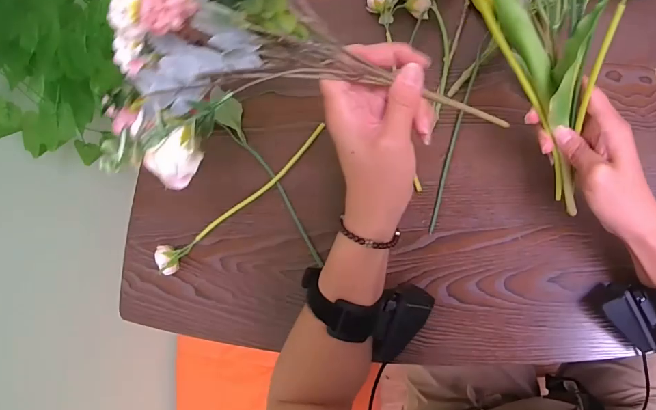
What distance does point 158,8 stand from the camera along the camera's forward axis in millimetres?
208

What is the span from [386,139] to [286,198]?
233 mm

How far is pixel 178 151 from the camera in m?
0.267

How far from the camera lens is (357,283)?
0.312 m

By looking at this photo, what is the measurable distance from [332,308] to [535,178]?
0.758 ft

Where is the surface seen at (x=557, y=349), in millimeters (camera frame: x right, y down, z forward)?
(201, 138, 327)

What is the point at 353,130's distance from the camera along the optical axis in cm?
26.5

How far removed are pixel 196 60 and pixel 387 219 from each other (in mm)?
168

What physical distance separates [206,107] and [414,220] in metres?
0.235

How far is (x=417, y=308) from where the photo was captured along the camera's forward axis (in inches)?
13.25

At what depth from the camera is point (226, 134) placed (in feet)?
1.776

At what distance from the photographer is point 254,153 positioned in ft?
1.690

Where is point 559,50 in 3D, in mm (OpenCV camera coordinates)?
(163, -114, 257)

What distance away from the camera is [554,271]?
34.3cm

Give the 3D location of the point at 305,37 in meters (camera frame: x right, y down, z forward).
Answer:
(-0.018, -0.104, 0.252)

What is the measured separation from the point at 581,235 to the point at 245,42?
0.329 metres

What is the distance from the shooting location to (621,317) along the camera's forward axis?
0.898ft
